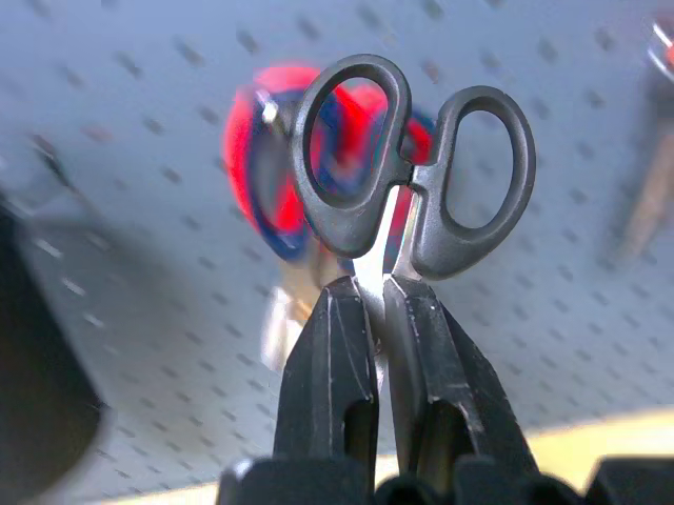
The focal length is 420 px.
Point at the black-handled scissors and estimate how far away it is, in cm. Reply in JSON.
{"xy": [443, 247], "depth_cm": 9.9}
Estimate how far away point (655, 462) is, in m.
0.05
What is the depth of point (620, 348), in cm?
27.4
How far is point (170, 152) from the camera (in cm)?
17.8
